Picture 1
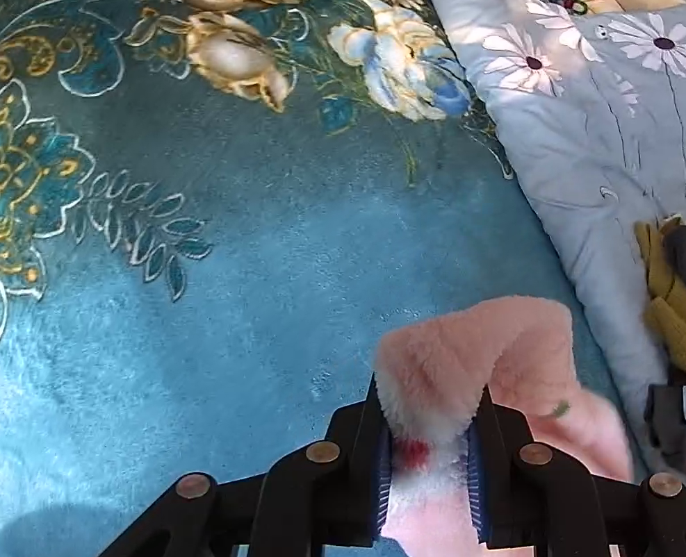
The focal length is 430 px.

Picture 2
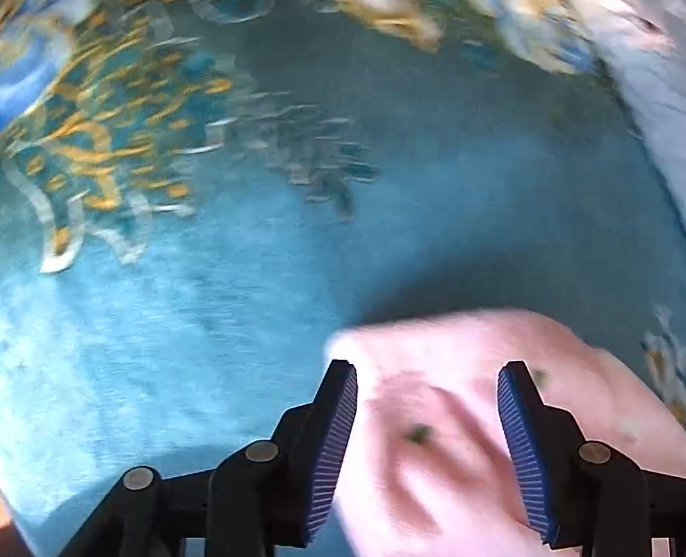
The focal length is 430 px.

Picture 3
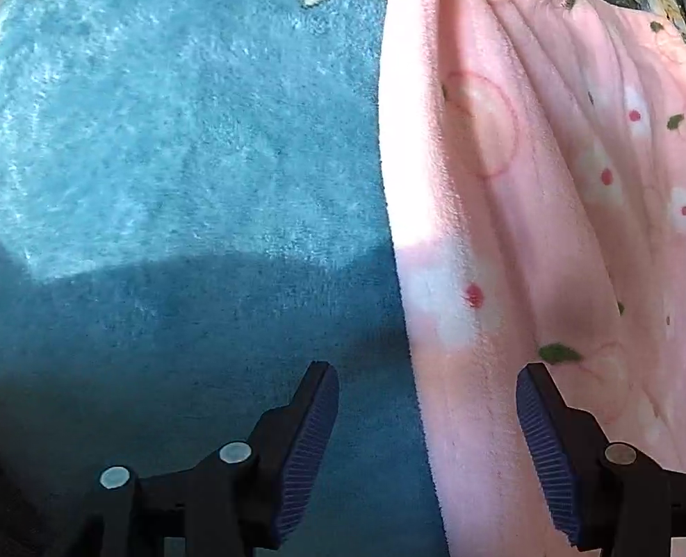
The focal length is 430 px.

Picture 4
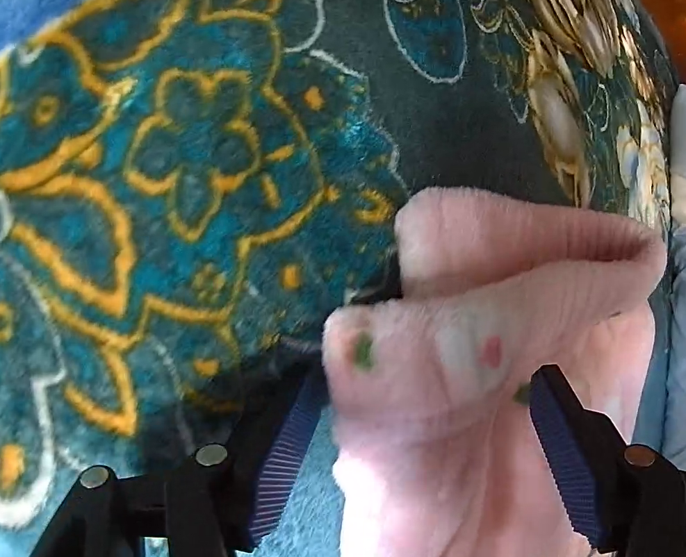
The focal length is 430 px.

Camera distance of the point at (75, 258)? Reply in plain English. Approximately 8.4 cm.
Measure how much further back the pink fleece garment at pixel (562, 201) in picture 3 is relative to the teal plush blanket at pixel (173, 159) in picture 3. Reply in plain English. Approximately 2.4 cm.
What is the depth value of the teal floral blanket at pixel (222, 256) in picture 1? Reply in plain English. About 27.8 cm from the camera.
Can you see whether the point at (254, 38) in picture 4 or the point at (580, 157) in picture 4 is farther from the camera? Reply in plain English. The point at (580, 157) in picture 4 is the more distant one.
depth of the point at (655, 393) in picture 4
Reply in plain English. About 36.1 cm.
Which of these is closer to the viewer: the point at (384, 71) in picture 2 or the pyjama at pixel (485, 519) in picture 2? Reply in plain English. It's the pyjama at pixel (485, 519) in picture 2.
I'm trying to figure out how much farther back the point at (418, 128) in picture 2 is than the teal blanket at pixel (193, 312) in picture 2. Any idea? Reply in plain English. The gap is 8.2 cm.
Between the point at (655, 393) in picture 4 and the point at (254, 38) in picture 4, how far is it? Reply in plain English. Straight line: 48.3 cm.
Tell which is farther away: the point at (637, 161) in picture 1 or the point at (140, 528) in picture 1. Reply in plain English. I think the point at (637, 161) in picture 1.
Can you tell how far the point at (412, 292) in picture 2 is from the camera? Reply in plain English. Approximately 24.8 cm.
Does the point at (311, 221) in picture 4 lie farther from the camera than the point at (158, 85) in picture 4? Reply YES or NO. YES
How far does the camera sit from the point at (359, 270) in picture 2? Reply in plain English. Depth: 24.0 cm.
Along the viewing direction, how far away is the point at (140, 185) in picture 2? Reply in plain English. The camera is 20.8 cm from the point at (140, 185) in picture 2.
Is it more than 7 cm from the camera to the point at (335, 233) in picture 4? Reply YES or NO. YES
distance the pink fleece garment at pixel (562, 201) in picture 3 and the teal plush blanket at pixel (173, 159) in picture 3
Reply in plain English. About 13.9 cm apart.
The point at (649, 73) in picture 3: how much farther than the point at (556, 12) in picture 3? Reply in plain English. The gap is 4.6 cm.
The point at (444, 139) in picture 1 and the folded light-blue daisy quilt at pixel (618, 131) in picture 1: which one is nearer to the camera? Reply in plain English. the point at (444, 139) in picture 1
